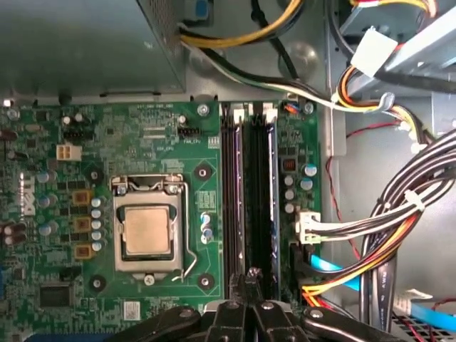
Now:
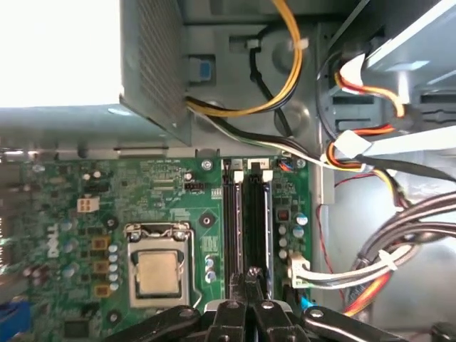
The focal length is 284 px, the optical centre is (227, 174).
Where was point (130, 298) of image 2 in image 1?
[116, 261]
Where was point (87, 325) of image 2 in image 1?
[67, 292]
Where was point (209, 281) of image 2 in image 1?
[205, 242]
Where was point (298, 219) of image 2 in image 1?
[306, 169]
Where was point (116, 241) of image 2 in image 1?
[100, 196]
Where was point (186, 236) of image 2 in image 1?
[179, 189]
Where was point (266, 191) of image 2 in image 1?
[270, 132]
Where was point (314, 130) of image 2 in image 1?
[323, 75]
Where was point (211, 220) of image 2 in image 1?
[207, 172]
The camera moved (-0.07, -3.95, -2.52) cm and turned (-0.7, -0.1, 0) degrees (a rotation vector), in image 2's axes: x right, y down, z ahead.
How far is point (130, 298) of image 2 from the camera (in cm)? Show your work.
Same point in image 1: (116, 261)
Lens distortion: small
Without the rotation = (116, 261) rotated by (0.7, 0.1, 0) degrees = (117, 257)
Parallax in y = 257 - 298 = -41 px
Pixels from centre = 257 - 174 = 83 px
Depth = (focal length * move down - pixels from centre * move ahead) / parallax = (284 * (-3.95) - 83 * (-2.52)) / (-41) = (-1121.8 - (-209.16)) / (-41) = -912.64 / (-41) = 22.3 cm
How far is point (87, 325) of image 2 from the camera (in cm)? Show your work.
Same point in image 1: (67, 292)
Lens distortion: small
Without the rotation = (67, 292) rotated by (0.7, 0.1, 0) degrees = (68, 288)
Parallax in y = 288 - 325 = -37 px
Pixels from centre = 288 - 174 = 114 px
Depth = (focal length * move down - pixels from centre * move ahead) / parallax = (284 * (-3.95) - 114 * (-2.52)) / (-37) = (-1121.8 - (-287.28)) / (-37) = -834.52 / (-37) = 22.6 cm
